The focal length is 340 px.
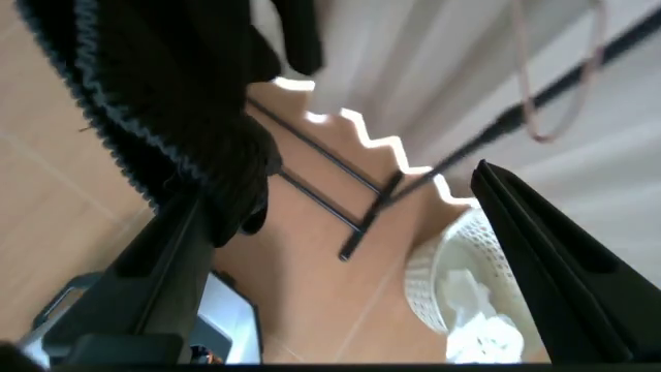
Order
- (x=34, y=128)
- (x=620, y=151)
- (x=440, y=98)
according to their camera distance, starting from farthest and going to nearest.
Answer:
(x=34, y=128)
(x=440, y=98)
(x=620, y=151)

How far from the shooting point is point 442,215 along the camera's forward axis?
1323mm

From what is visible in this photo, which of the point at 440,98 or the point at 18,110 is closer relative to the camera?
the point at 440,98

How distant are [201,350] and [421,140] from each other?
3.019 feet

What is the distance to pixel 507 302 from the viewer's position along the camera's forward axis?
3.694 ft

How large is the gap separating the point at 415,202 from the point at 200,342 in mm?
880

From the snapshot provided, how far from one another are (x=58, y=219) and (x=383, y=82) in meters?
1.154

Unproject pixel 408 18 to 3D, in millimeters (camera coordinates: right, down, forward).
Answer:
(185, -405, 800)

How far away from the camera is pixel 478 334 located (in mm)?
850

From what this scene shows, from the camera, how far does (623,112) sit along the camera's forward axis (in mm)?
637

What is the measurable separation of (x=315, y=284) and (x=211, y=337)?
1.344 ft

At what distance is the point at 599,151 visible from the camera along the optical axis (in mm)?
758

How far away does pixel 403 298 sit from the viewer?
1.213 metres

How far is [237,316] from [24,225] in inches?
31.67

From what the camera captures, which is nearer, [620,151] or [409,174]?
[620,151]

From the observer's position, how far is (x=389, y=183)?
4.269 ft

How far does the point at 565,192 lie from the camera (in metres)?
0.945

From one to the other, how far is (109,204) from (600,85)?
4.595ft

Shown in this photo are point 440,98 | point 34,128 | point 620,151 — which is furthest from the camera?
point 34,128

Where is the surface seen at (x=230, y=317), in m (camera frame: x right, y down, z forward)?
(-0.265, 0.345, 0.880)

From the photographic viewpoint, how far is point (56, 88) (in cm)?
120.6

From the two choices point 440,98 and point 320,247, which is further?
point 320,247

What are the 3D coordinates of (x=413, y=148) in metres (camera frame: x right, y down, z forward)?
(0.304, -0.143, 1.238)
